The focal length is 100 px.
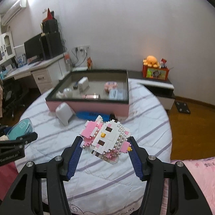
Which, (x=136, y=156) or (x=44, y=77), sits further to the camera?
(x=44, y=77)

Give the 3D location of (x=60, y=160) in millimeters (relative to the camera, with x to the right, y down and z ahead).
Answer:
(-37, 41, 66)

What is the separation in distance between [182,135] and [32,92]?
2948 millimetres

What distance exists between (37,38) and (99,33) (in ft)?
3.110

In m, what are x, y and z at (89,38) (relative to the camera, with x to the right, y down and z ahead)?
(-0.239, -0.951, 1.150)

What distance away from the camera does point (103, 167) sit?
0.621 ft

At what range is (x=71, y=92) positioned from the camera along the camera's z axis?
1.165 ft

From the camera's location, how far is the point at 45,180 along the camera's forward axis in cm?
15.4

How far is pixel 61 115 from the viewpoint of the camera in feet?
0.900

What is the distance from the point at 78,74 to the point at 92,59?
103.7 cm

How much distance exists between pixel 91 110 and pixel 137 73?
3.839 feet

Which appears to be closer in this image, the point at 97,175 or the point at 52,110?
the point at 97,175

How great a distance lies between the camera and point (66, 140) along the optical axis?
24.6 centimetres

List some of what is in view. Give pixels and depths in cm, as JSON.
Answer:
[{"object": "striped table", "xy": [147, 119], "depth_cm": 28.6}]

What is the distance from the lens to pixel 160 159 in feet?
0.626

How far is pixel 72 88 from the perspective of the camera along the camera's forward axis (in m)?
0.443

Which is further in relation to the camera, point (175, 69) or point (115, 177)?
point (175, 69)

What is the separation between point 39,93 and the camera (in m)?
1.860
